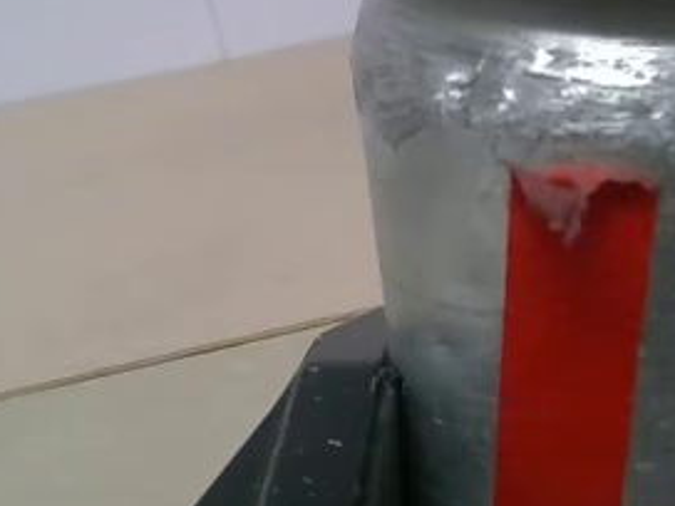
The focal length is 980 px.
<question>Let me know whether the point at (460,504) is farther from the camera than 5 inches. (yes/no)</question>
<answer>No</answer>
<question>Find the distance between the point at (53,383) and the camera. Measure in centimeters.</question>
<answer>About 27.8 centimeters</answer>
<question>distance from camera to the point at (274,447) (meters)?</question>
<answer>About 0.069 meters</answer>
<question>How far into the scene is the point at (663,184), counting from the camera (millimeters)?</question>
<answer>About 59 millimeters</answer>
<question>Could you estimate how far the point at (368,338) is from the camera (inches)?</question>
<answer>About 3.2 inches</answer>
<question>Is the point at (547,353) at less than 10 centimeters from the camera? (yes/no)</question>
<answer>Yes</answer>
